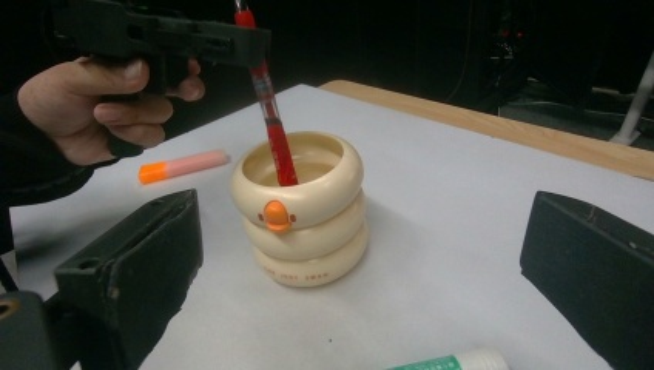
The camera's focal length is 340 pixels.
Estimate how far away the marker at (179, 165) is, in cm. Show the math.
Actual size ~ 11.3 cm
Endpoints: (140, 175), (225, 154)
Size in pixels = sqrt((225 - 140)**2 + (175 - 154)**2) = 88 px
Depth = focal length * actual size / size in pixels = 340 * 11.3 / 88 = 43.7 cm
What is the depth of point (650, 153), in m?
0.39
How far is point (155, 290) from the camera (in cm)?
6.8
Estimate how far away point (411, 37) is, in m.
1.46
